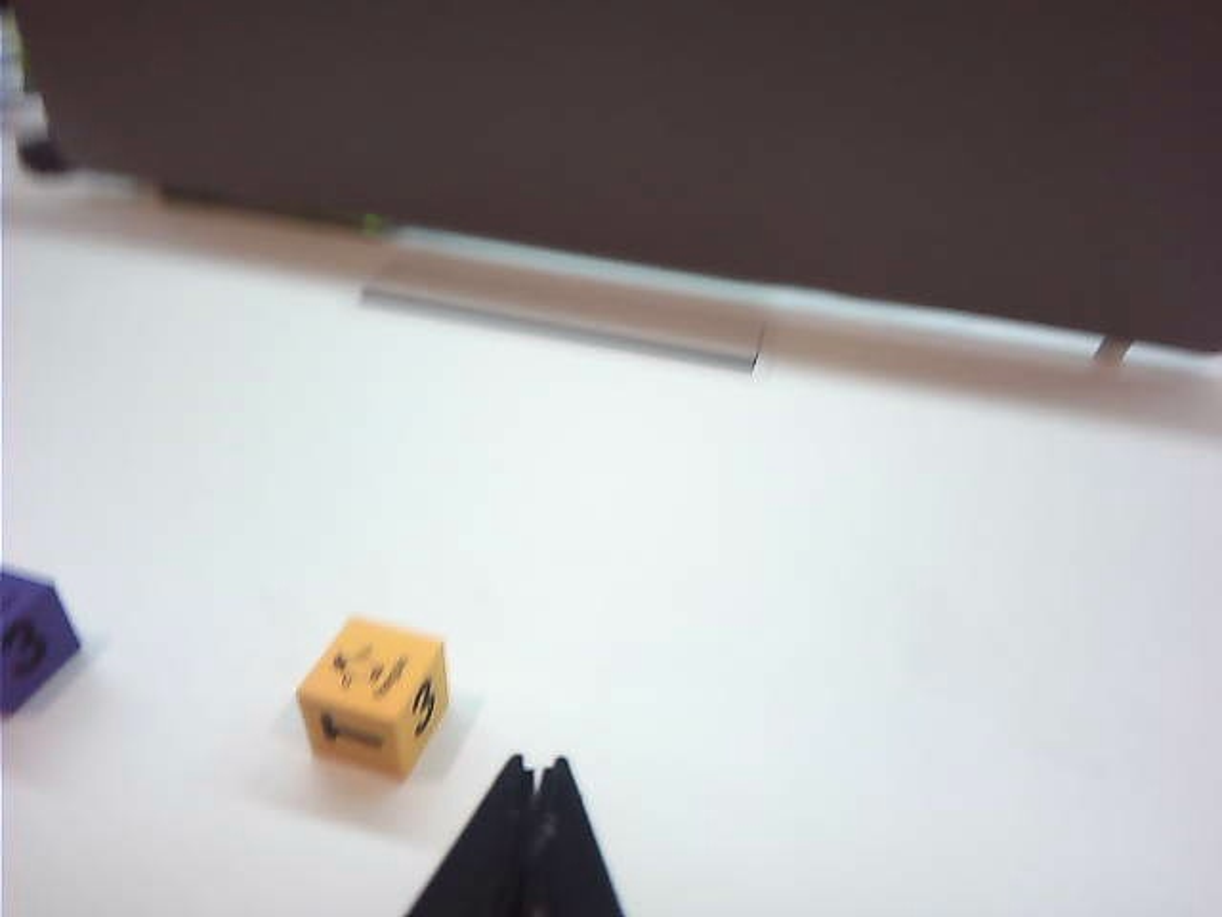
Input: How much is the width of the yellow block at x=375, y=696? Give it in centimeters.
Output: 6.7
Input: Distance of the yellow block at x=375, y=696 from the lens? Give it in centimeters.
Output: 39.1
